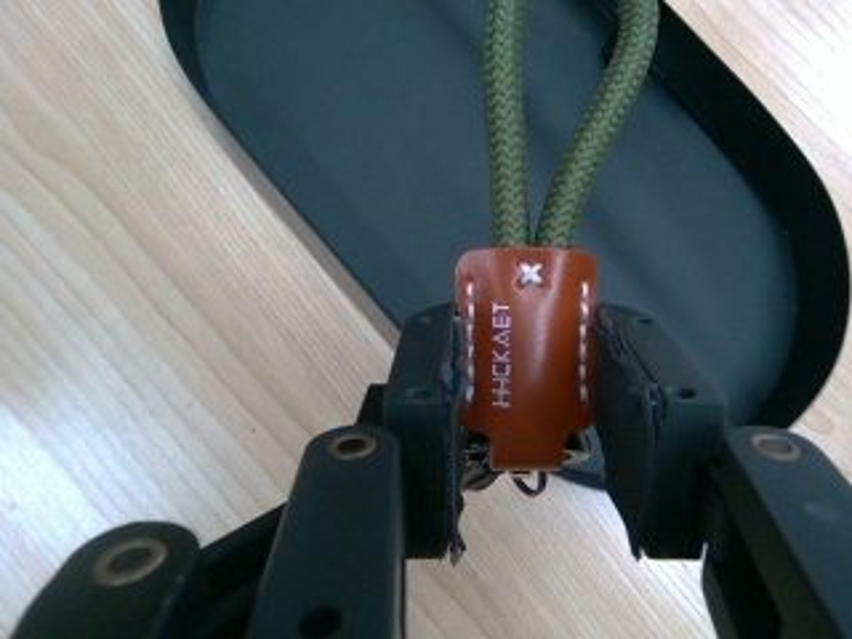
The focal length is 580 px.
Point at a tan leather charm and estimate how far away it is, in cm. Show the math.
Location: (523, 286)
Opposite edges: (525, 248), (525, 469)
Apparent size = 469 − 248 = 221 px
Physical size ≈ 3.2 cm
Depth = focal length × physical size ÷ apparent size = 580 × 3.2 ÷ 221 = 8.4 cm
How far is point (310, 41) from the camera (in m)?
0.237
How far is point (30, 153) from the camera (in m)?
0.226
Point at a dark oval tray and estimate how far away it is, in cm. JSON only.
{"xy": [339, 81], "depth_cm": 23.6}
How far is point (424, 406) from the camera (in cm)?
7.3
